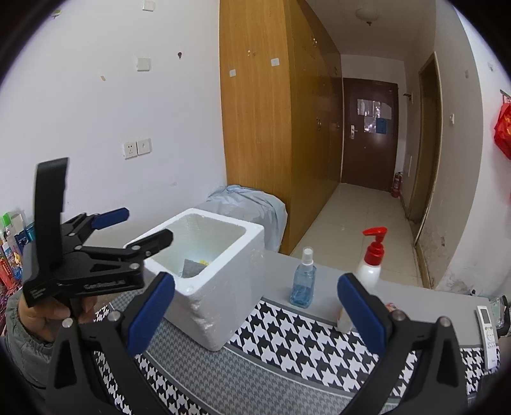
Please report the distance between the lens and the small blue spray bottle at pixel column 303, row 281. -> About 322 millimetres
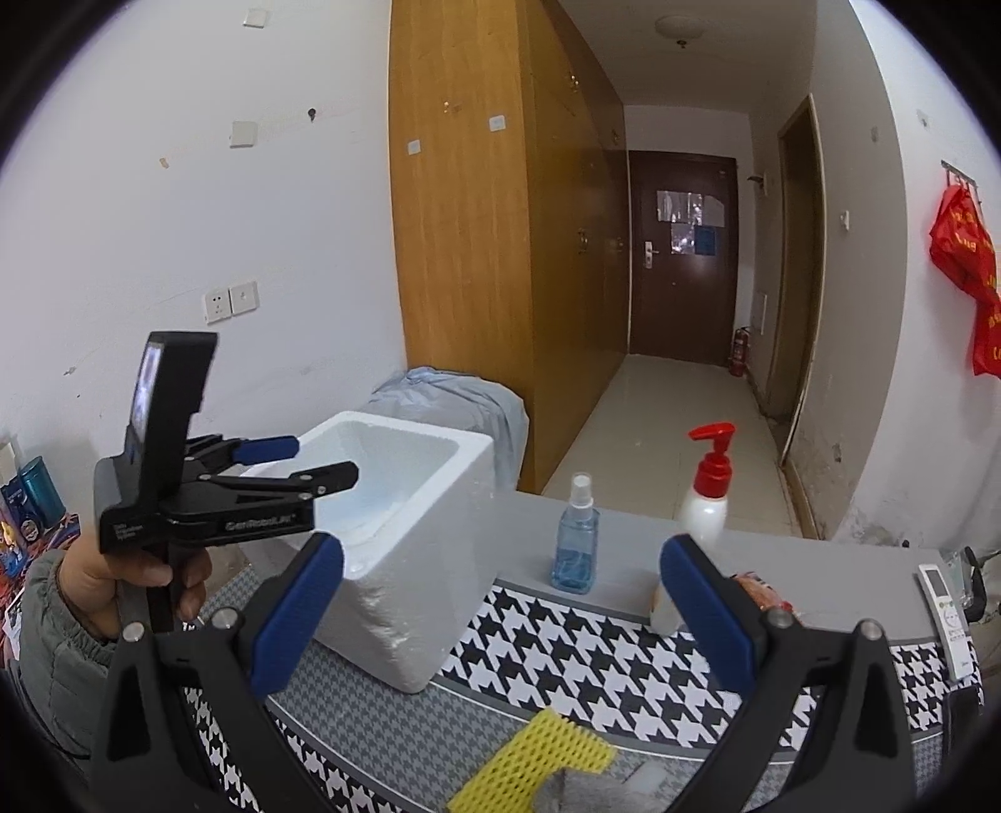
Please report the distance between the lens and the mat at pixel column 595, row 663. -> About 277 millimetres
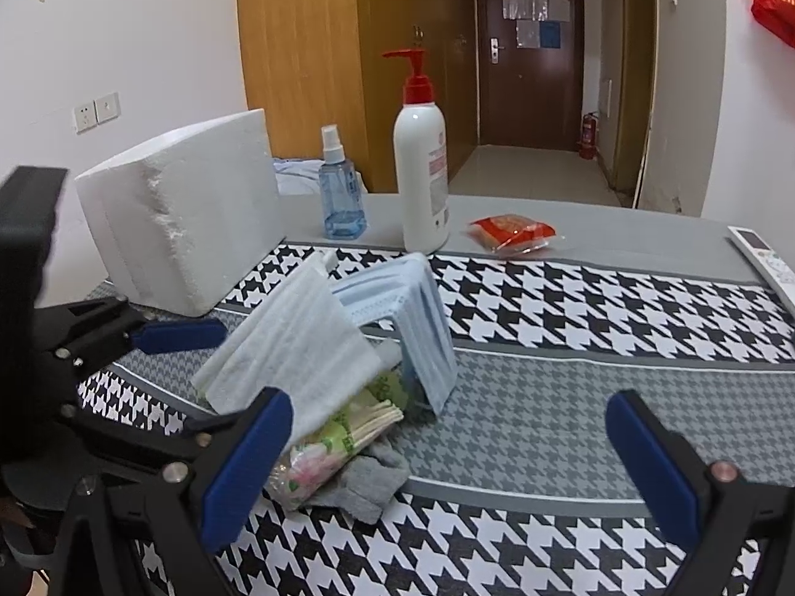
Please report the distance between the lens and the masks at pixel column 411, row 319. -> About 174 millimetres
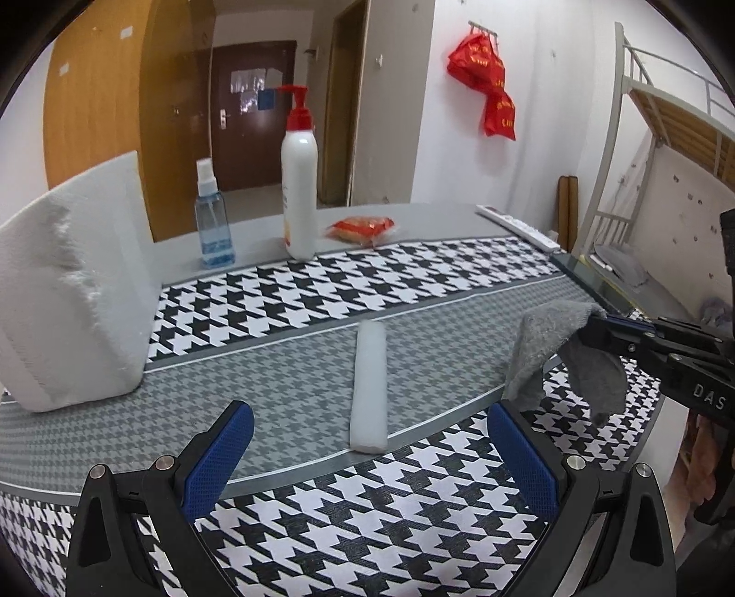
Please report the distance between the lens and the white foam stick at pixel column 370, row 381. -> About 185 millimetres
